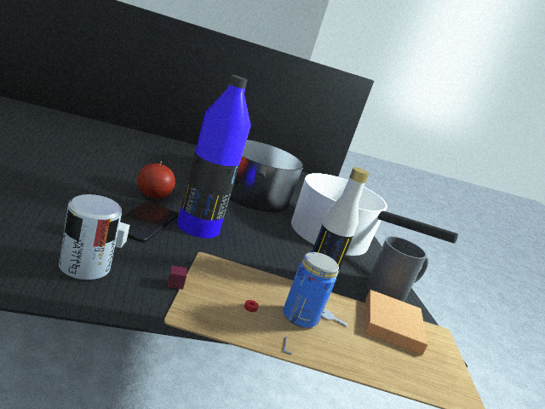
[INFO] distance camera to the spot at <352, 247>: 42.2 in.
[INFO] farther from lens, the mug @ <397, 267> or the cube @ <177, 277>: The mug.
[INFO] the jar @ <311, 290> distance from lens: 28.8 in.
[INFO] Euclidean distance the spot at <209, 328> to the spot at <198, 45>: 37.0 in.
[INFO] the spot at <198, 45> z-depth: 54.1 in.
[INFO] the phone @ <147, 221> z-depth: 36.2 in.
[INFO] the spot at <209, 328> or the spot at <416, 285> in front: The spot at <209, 328>.
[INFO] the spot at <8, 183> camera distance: 35.7 in.
